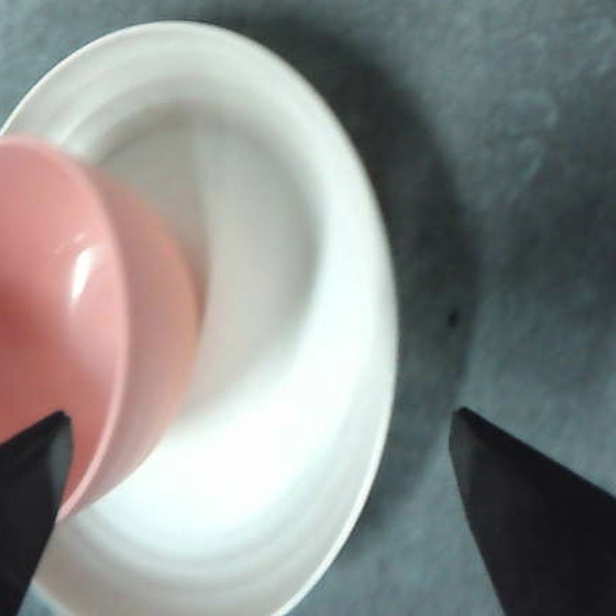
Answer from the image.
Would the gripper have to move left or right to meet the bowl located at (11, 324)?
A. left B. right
A
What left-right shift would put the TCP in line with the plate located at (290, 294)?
0.009 metres right
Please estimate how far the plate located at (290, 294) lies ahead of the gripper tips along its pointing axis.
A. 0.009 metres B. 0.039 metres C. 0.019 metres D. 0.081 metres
D
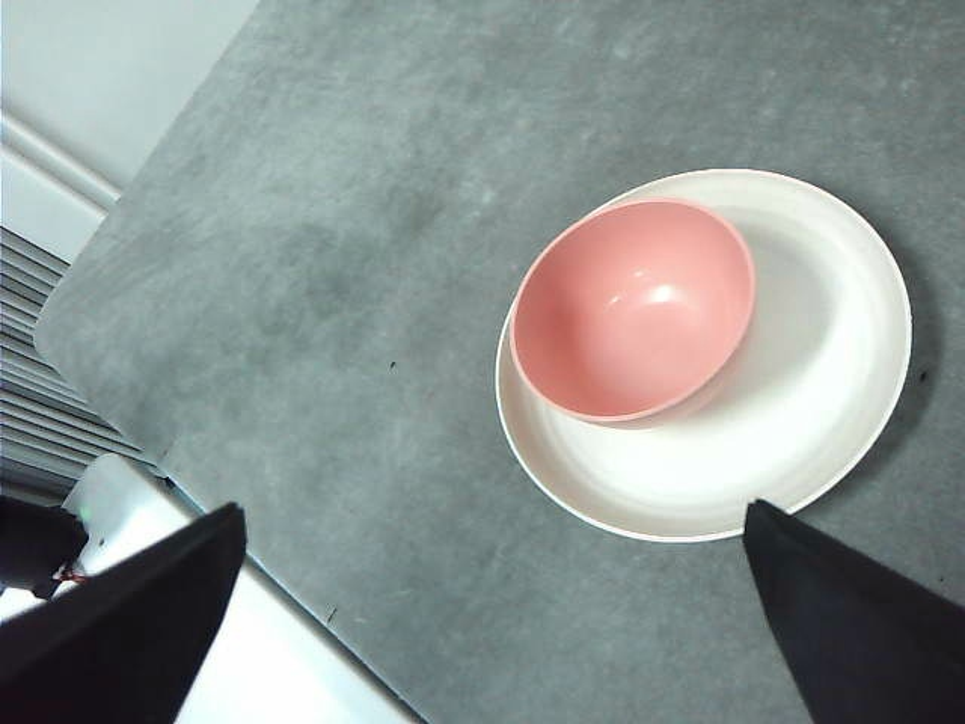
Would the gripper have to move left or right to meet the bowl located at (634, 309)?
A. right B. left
A
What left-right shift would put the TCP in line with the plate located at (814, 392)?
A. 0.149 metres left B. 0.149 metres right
B
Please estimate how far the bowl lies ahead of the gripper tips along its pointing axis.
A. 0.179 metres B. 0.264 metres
B
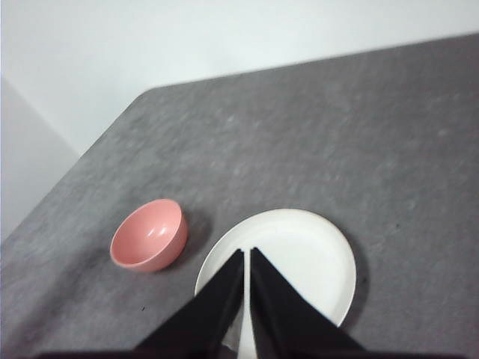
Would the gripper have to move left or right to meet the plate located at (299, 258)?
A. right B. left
A
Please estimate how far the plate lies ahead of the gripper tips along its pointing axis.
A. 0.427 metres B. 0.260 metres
B
